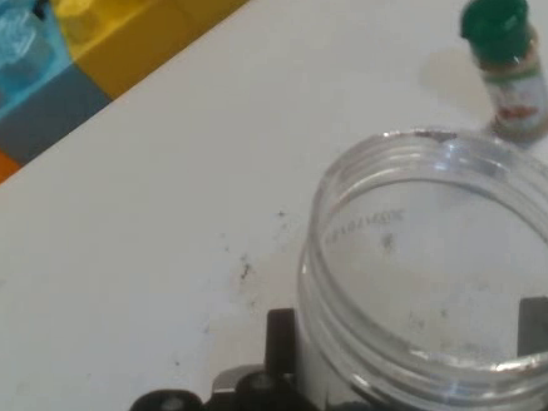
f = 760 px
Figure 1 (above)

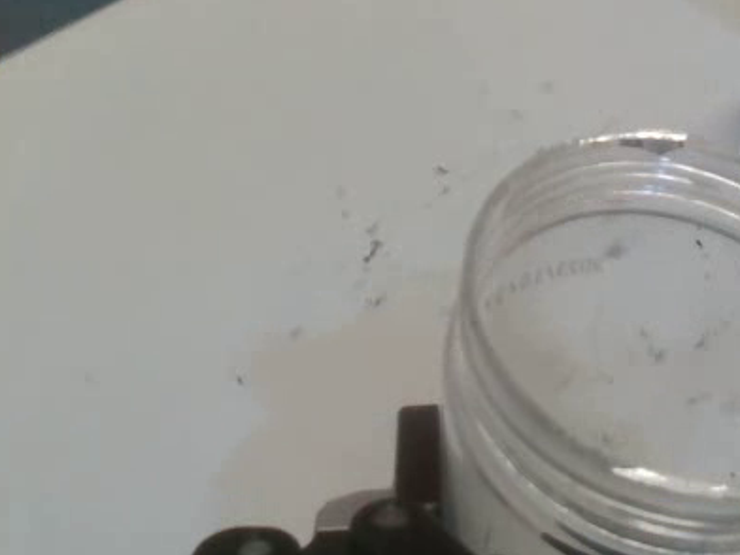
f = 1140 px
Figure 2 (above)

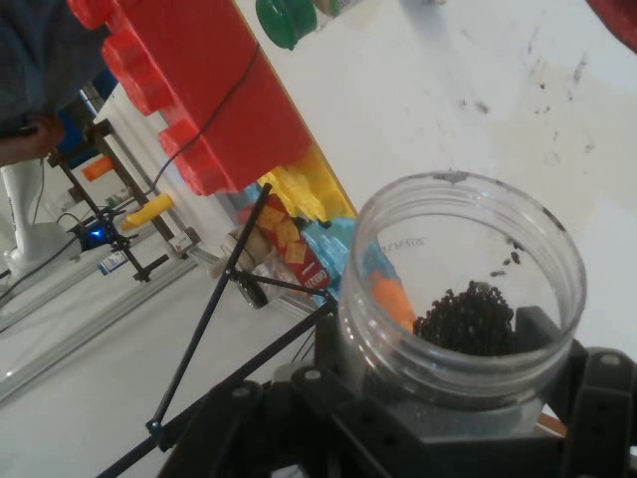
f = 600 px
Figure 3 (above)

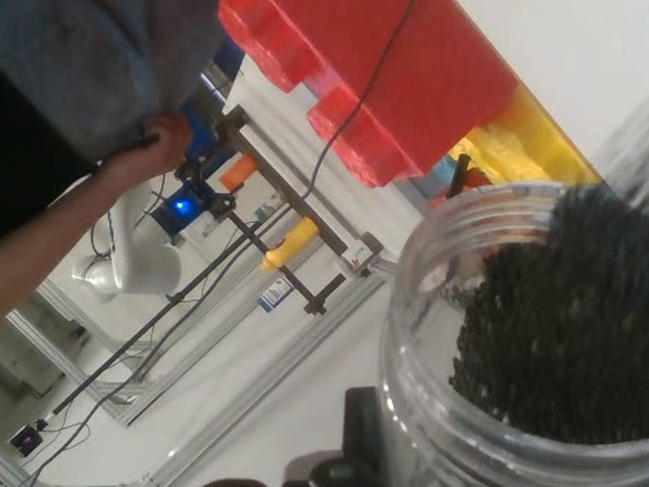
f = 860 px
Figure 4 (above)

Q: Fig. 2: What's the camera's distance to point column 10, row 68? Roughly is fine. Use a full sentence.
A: The camera is separated from point column 10, row 68 by 65 cm.
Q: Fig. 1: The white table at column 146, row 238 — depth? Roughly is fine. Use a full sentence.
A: The white table at column 146, row 238 is at a depth of 59 cm.
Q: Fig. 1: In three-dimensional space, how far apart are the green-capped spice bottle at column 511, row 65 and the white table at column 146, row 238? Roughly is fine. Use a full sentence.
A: The real-world distance between the green-capped spice bottle at column 511, row 65 and the white table at column 146, row 238 is approximately 30 cm.
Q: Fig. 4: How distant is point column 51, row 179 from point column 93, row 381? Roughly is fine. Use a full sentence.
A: Point column 93, row 381 and point column 51, row 179 sit about 343 cm from each other.
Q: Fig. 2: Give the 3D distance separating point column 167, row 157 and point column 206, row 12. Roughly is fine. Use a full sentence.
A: The vector from point column 167, row 157 to point column 206, row 12 has a length of 10 cm.
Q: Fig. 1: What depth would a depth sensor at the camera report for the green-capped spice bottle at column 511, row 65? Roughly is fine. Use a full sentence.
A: The green-capped spice bottle at column 511, row 65 lies at roughly 43 cm from the camera.
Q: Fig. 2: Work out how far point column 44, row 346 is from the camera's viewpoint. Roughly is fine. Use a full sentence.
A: The photo places point column 44, row 346 at a depth of 52 cm.
